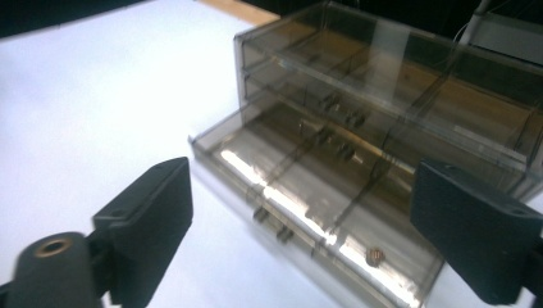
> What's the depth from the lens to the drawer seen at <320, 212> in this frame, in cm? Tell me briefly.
The depth of the drawer seen at <320, 212> is 23.8 cm.
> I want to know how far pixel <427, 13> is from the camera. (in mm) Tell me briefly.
Pixel <427, 13> lies at roughly 1540 mm from the camera.
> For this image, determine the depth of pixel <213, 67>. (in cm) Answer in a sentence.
From the viewpoint of this photo, pixel <213, 67> is 40.3 cm away.
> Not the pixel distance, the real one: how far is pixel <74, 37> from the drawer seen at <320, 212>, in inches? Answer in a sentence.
From pixel <74, 37> to the drawer seen at <320, 212> it is 19.7 in.
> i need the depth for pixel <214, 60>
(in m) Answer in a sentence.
In this image, the depth of pixel <214, 60> is roughly 0.416 m.
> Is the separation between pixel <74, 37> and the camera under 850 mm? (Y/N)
Y.
